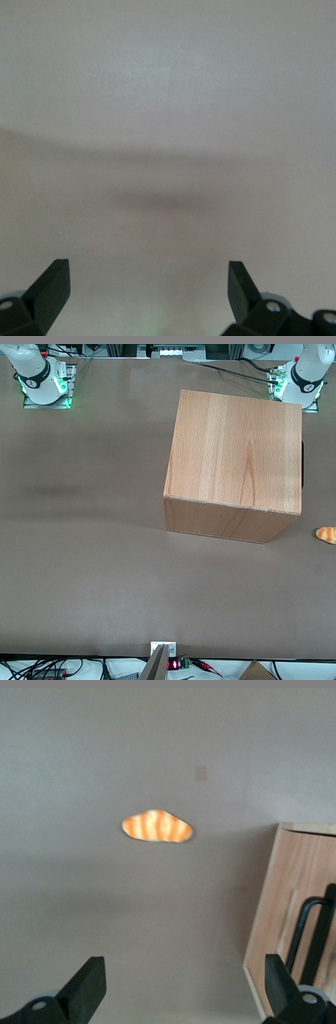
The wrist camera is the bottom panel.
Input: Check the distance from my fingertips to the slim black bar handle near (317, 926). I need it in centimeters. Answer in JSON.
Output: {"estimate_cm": 24.8}
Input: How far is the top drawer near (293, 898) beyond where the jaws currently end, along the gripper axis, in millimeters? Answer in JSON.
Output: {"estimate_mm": 273}
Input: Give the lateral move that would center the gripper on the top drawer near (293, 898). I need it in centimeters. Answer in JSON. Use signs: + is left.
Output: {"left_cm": -16.0}
